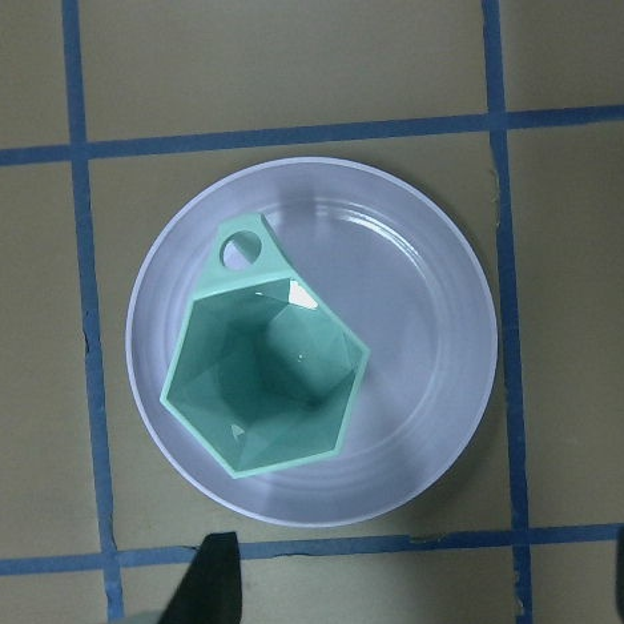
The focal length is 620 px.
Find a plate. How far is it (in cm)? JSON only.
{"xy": [382, 256], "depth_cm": 34.7}
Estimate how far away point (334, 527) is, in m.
0.363
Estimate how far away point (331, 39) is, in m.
0.352
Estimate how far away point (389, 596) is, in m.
0.363
